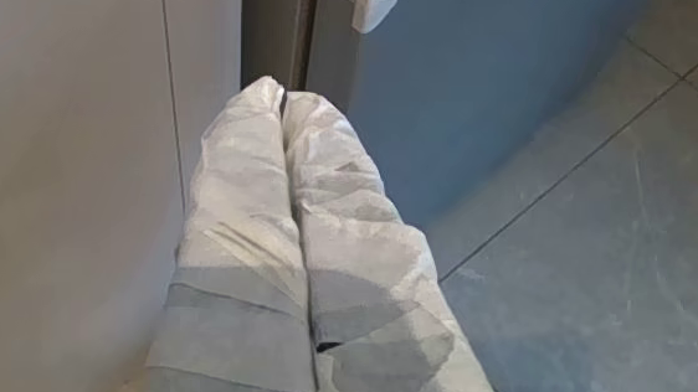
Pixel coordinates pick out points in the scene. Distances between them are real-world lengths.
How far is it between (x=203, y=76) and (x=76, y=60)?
0.149 meters

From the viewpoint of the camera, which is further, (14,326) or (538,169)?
(538,169)

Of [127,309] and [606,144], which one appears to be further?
[606,144]

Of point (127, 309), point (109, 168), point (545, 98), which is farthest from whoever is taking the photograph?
point (545, 98)

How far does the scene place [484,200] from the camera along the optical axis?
122.7cm

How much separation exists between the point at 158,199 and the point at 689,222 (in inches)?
33.74

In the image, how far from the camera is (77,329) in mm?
776

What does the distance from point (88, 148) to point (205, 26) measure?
0.390ft

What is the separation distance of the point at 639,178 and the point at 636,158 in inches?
1.37

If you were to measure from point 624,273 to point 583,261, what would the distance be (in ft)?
0.184

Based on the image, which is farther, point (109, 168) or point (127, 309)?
point (127, 309)

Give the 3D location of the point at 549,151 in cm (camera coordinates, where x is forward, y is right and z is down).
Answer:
(128.1, 29.5, -6.9)

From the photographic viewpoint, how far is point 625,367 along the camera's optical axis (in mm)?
1133

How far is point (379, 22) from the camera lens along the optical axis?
0.552 m

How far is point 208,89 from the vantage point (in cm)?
62.5

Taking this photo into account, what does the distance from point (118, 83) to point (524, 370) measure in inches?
30.30

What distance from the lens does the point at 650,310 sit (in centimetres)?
117.8

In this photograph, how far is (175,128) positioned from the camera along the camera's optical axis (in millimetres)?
624

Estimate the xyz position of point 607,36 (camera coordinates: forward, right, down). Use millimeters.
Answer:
(1122, 334, -212)

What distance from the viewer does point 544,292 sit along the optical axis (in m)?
1.171

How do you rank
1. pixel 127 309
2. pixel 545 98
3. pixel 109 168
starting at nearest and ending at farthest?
pixel 109 168 < pixel 127 309 < pixel 545 98

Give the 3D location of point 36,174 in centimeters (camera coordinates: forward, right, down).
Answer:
(51.5, -21.0, -1.4)

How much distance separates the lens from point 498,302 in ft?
3.796
